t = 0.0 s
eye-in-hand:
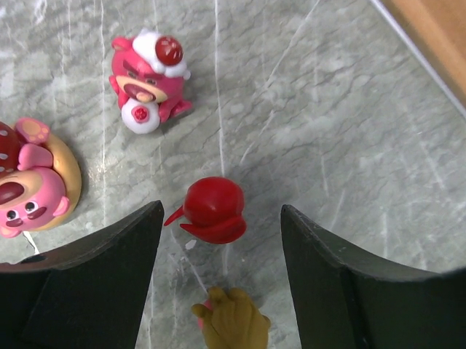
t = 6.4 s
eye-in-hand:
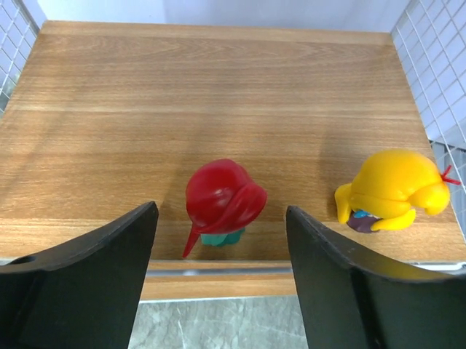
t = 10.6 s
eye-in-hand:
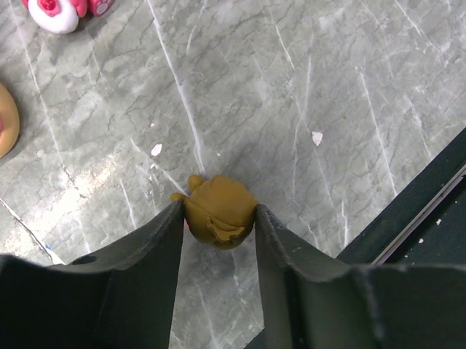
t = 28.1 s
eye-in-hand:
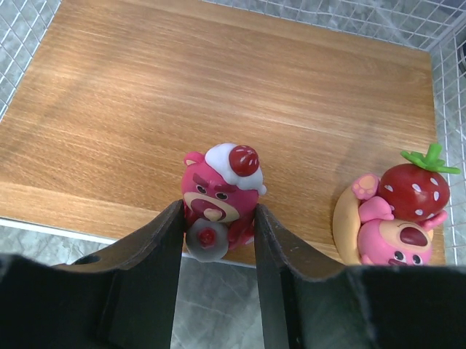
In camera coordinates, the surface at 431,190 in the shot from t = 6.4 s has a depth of 11.6 cm.
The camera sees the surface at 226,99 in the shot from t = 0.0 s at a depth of 19.8 cm.
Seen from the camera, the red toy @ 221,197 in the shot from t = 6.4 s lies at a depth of 11.9 cm.
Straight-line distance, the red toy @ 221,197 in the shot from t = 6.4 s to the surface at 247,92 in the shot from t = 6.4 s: 11.1 cm.
